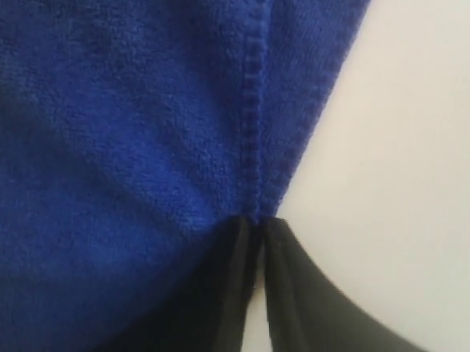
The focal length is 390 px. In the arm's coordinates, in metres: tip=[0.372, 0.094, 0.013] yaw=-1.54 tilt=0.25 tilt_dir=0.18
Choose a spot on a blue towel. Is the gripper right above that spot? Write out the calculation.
Blue towel: at (164, 92)
Spot straight below the gripper: (253, 247)
Gap right in the picture: about -0.027 m
Gap up in the picture: about 0.047 m
Picture right, in the arm's axes = (cos(yaw), sin(yaw)) = (cos(-1.54), sin(-1.54)) = (0.031, -1.000)
Picture up, in the arm's axes = (-sin(yaw), cos(yaw)) = (1.000, 0.031)
Move = gap right * picture right + gap up * picture up = -0.027 * (0.031, -1.000) + 0.047 * (1.000, 0.031) = (0.046, 0.028) m
New position = tip + move = (0.372, 0.094) + (0.046, 0.028) = (0.418, 0.122) m
Length of the move = sqrt(0.046^2 + 0.028^2) = 0.054 m
Lined up (within 0.02 m)? 0.054 >= 0.02, so no
